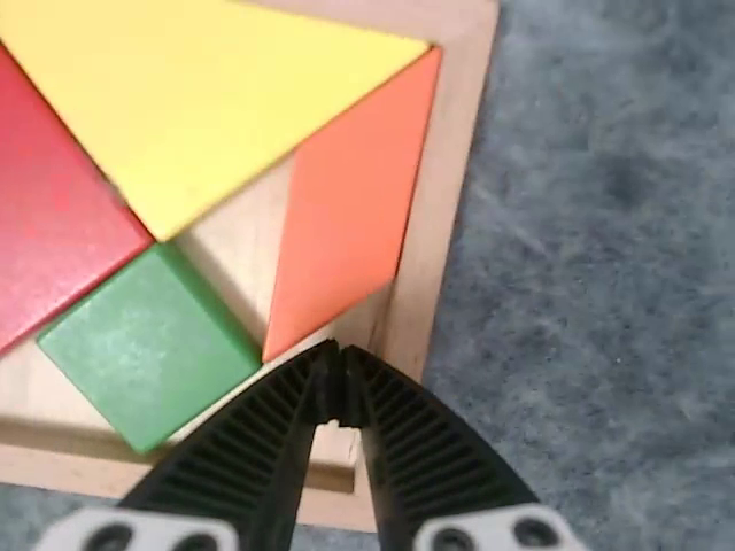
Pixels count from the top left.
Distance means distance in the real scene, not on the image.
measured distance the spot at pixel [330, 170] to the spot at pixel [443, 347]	0.050 m
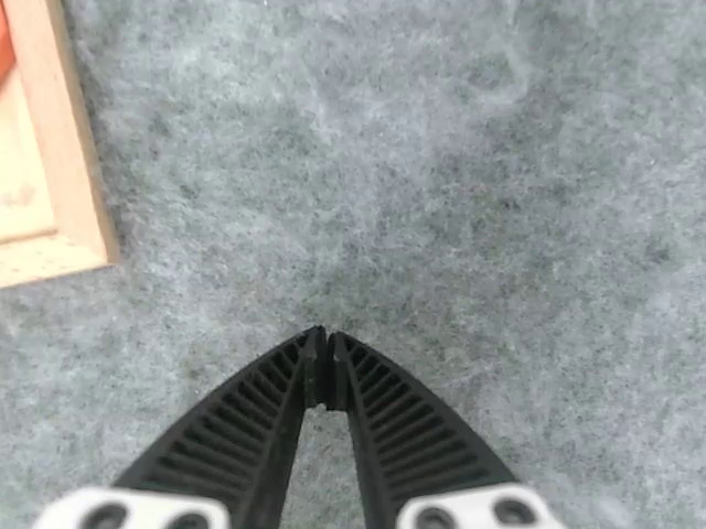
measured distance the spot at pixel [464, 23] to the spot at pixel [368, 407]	0.105 m
